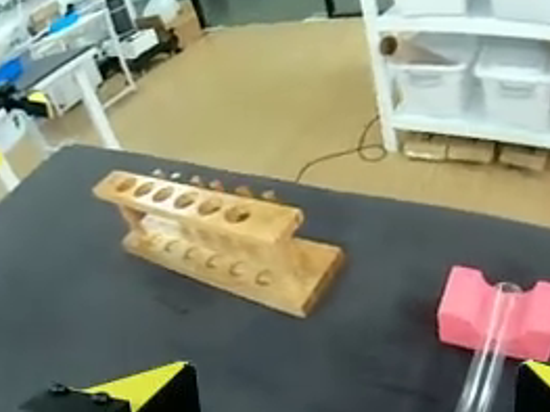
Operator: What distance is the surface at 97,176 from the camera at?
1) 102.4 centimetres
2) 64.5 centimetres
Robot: 2
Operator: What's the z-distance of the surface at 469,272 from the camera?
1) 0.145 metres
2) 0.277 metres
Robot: 2
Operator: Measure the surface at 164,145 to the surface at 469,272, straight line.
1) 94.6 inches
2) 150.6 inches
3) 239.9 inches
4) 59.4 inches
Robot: 1
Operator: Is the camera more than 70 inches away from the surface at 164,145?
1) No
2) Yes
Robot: 2
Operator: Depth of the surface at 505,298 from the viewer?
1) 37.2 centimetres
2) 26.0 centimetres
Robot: 2
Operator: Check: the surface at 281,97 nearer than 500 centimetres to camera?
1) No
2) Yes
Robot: 2
